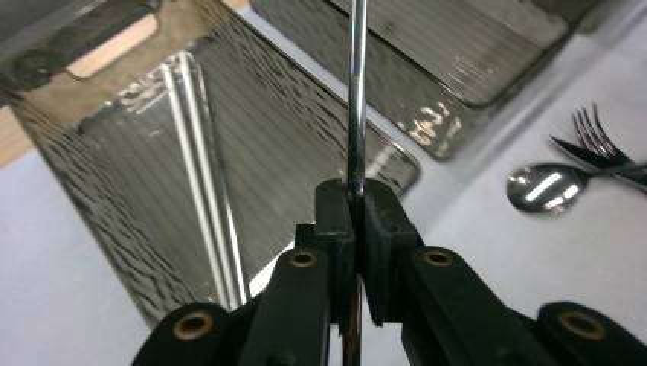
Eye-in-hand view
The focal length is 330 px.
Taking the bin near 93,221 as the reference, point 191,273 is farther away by 5.3cm.
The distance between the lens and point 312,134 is 27.3cm.
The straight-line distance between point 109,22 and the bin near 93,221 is 17.1cm.
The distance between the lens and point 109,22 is 25.8cm.
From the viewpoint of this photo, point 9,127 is 33.0cm away.
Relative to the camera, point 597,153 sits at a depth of 24.5cm.
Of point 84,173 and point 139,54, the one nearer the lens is point 84,173.
